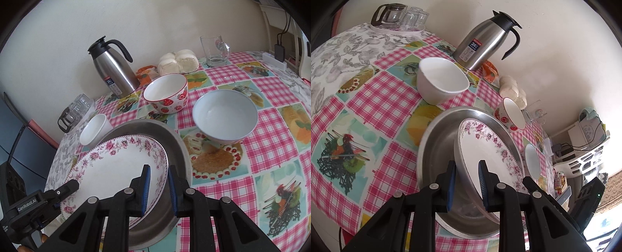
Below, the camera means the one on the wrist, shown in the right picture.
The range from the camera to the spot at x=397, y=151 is 16.6 cm.
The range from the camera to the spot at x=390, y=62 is 21.5 cm.
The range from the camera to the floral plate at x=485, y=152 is 22.9 cm.
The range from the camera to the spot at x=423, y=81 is 19.4 cm.
